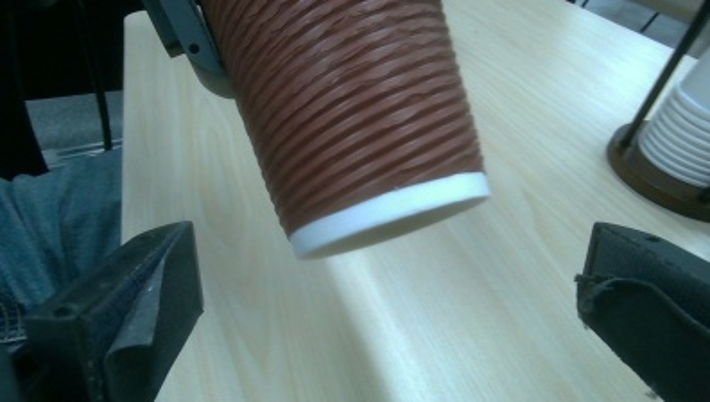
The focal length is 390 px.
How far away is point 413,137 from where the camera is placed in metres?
0.091

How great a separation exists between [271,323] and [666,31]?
289.5 centimetres

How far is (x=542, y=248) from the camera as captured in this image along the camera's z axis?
9.37 inches

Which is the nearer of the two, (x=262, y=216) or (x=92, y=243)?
(x=262, y=216)

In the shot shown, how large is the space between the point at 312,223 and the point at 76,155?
1317mm

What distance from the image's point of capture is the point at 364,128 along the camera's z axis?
3.59 inches

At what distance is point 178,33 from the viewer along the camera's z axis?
11.7 centimetres

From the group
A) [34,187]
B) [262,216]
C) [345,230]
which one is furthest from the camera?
[34,187]

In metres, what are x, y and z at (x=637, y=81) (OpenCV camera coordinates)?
(0.290, -0.123, 0.403)

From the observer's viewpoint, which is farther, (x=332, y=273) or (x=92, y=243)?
(x=92, y=243)

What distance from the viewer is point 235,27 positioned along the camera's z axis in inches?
4.02

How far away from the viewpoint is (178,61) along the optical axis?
39.4 centimetres

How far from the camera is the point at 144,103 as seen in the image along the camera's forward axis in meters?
0.339

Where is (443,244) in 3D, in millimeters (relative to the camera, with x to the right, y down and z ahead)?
(54, 27, 237)

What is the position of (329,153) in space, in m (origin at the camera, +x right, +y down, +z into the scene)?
(-0.006, -0.011, 0.093)

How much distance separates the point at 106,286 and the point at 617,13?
9.701ft

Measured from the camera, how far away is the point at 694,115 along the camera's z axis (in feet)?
0.826

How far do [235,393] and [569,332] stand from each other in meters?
0.166

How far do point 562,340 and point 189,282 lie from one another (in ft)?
0.614

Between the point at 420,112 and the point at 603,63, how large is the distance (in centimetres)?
44.4

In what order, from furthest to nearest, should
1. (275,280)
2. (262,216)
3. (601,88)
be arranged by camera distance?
1. (601,88)
2. (262,216)
3. (275,280)

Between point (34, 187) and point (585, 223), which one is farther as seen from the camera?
point (34, 187)

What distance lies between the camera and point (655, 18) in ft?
7.490
